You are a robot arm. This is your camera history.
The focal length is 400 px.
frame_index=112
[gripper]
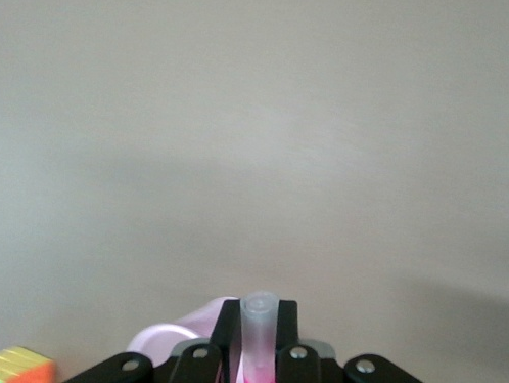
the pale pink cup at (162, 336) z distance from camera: 33.0 cm.
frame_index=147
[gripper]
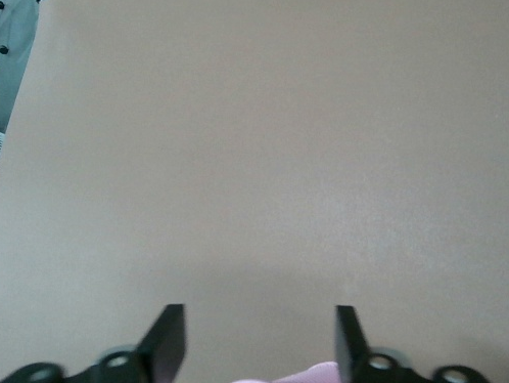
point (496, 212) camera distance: 23.7 cm.
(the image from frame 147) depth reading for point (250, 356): 32.0 cm.
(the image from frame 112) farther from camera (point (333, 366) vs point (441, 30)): Point (441, 30).
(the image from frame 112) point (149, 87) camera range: 43.1 cm.
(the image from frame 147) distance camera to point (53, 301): 49.6 cm.
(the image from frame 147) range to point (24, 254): 55.5 cm.
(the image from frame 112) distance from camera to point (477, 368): 30.2 cm.
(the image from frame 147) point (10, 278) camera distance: 56.3 cm.
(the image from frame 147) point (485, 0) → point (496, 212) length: 15.2 cm.
